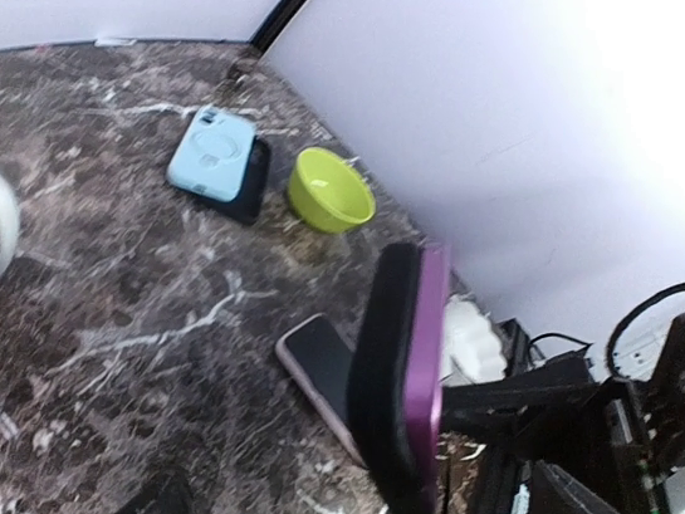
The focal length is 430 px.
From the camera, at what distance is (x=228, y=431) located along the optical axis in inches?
11.67

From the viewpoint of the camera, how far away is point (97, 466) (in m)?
0.219

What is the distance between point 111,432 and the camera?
23.9 centimetres

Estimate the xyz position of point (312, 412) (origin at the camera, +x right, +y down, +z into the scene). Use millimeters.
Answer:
(-27, 135, 358)

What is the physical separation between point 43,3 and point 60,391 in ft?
1.394

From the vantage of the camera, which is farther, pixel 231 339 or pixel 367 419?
pixel 231 339

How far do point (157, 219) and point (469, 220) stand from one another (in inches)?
21.03

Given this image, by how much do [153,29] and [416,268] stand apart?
24.59 inches

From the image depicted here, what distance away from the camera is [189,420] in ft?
0.925

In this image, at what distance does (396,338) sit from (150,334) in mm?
264

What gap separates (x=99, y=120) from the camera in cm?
38.2

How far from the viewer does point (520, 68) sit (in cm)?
60.9

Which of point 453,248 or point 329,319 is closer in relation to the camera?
point 329,319

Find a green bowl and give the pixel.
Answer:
[331, 190]

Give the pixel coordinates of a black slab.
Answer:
[252, 184]

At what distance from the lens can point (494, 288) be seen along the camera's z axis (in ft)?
2.466

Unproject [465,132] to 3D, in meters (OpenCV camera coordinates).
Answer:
(0.206, -0.210, 0.686)

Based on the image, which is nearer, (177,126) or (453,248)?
(177,126)

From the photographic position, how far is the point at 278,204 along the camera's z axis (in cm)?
49.6
